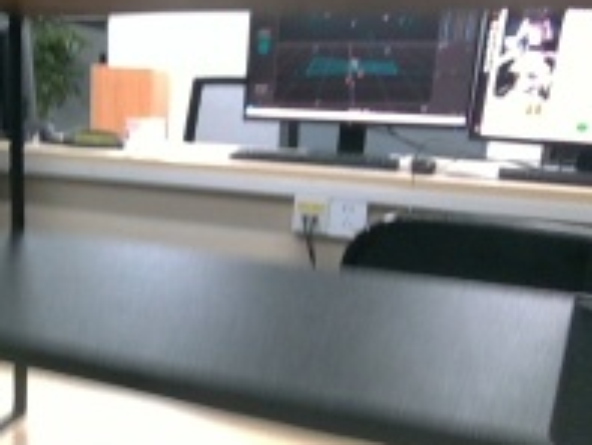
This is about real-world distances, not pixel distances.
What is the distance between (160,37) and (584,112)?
291.1 centimetres

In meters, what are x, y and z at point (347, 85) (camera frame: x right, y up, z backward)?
(0.129, 0.373, -1.887)

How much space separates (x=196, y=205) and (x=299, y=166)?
0.274 m

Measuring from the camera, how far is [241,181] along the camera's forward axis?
63.87 inches

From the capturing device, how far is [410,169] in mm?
1699

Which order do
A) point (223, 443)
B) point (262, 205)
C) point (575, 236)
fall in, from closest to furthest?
point (223, 443) < point (575, 236) < point (262, 205)

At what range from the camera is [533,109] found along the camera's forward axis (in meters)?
1.806

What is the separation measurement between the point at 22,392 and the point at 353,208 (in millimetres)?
1136

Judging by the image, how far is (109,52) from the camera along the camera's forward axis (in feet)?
13.804

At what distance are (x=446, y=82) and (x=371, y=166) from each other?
33.2cm

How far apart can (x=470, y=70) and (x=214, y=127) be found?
0.988 meters

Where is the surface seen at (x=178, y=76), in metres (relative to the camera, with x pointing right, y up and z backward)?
(-0.736, 0.902, -4.065)

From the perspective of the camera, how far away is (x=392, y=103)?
1.872 meters

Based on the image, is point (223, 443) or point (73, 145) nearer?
point (223, 443)

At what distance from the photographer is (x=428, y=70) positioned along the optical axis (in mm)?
1842

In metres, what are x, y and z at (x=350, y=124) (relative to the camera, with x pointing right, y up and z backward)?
(0.140, 0.270, -1.910)

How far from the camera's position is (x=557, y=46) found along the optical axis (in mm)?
1771

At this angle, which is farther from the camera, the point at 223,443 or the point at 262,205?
the point at 262,205

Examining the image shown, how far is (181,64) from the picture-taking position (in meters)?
4.056

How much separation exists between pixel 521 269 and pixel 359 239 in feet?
0.718

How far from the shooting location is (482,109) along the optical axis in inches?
72.13

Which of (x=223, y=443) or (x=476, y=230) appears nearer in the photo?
(x=223, y=443)

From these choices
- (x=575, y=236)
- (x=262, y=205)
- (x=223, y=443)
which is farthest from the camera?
(x=262, y=205)
